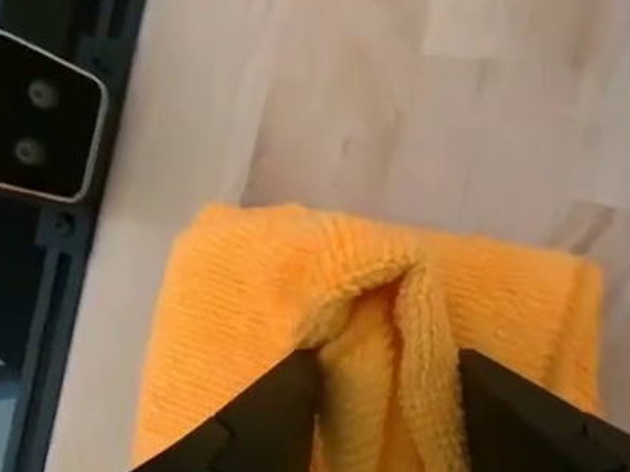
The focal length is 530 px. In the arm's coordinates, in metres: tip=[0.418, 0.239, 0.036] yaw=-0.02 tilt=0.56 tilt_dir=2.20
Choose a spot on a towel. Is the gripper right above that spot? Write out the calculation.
Towel: at (293, 277)
Spot straight below the gripper: (392, 370)
Gap right in the image: about -0.022 m
Gap up in the image: about 0.020 m
Image right, in the arm's axes = (cos(yaw), sin(yaw)) = (cos(-0.02), sin(-0.02)) = (1.000, -0.020)
Image up, in the arm's axes = (-sin(yaw), cos(yaw)) = (0.020, 1.000)
Move = gap right * image right + gap up * image up = -0.022 * (1.000, -0.020) + 0.020 * (0.020, 1.000) = (-0.022, 0.020) m
Goal = tip + move = (0.418, 0.239) + (-0.022, 0.020) = (0.396, 0.259) m
Distance to move = sqrt((-0.022)^2 + 0.020^2) = 0.030 m
Lined up (within 0.02 m)? 0.030 >= 0.02, so no
